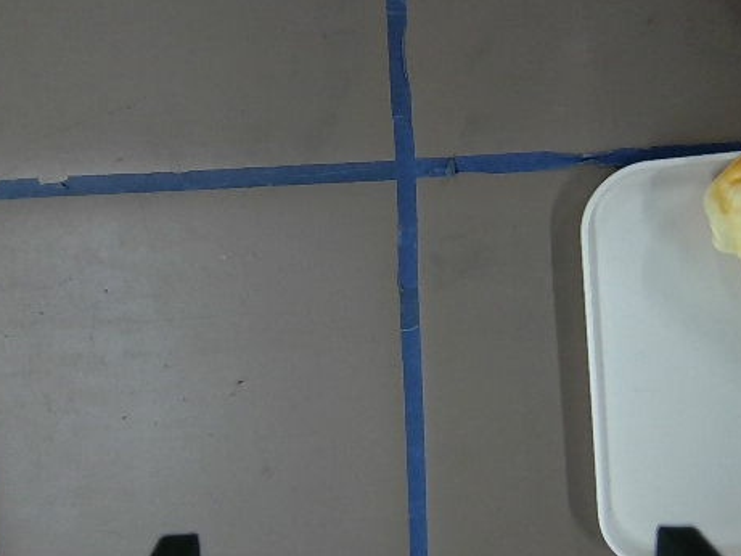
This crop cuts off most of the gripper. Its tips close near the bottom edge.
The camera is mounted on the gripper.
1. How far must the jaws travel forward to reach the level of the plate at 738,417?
It's 23.5 centimetres.
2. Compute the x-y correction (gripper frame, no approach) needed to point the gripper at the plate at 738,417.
You'd move 18.6 centimetres right and 3.9 centimetres down.
